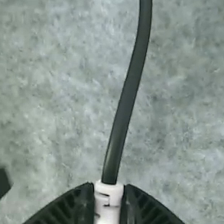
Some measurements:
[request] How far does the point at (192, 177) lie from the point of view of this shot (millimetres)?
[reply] 167 millimetres
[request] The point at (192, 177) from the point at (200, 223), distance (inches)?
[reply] 1.0 inches
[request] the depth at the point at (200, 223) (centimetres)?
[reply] 17.2 centimetres
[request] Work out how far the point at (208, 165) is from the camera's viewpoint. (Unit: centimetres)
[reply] 16.5 centimetres
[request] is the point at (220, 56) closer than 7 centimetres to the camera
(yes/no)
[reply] No
